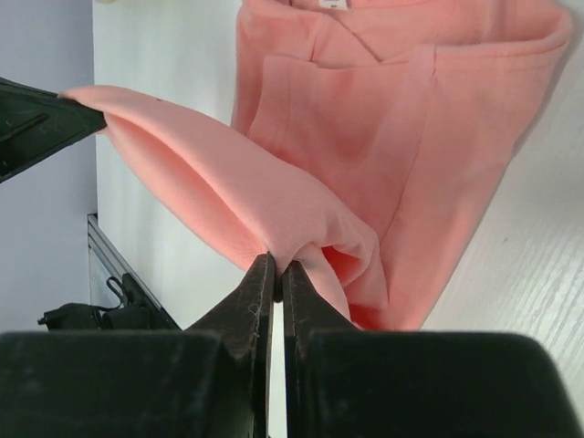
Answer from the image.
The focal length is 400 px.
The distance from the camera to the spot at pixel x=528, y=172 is 21 cm.
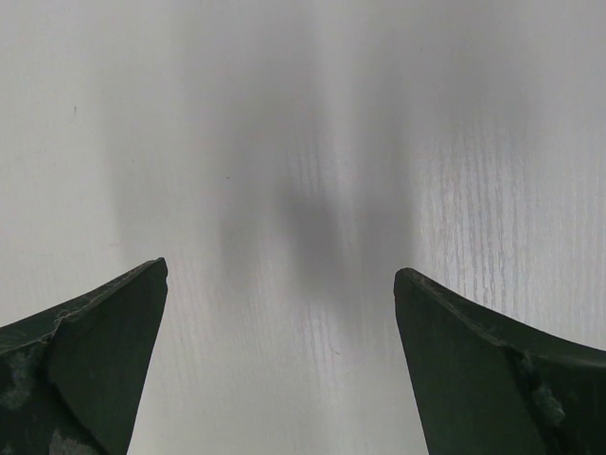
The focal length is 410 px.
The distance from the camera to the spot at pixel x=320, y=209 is 20 cm.
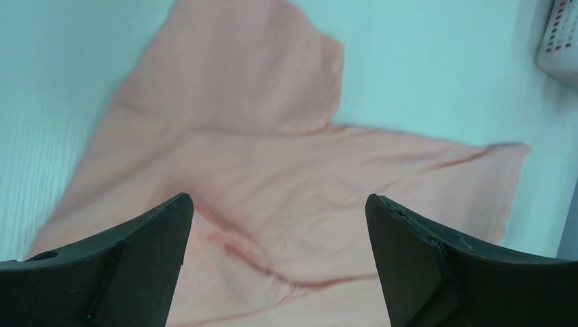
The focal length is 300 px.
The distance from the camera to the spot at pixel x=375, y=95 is 36 cm.
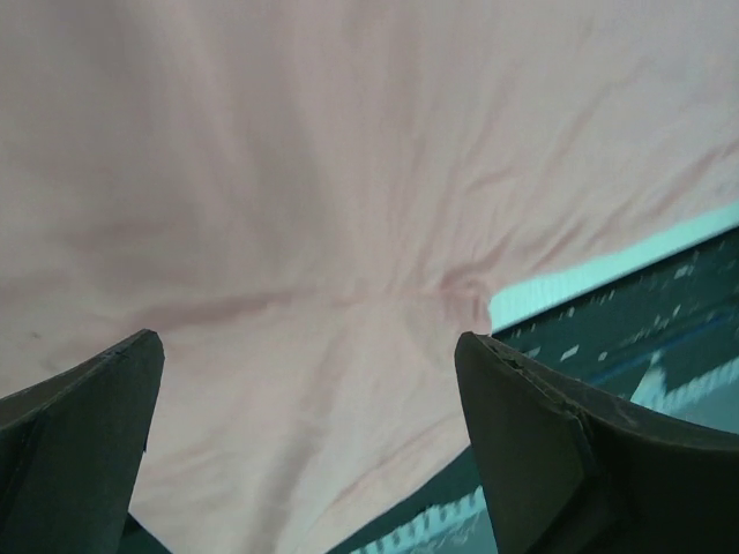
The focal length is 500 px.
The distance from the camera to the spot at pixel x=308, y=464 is 26 cm.
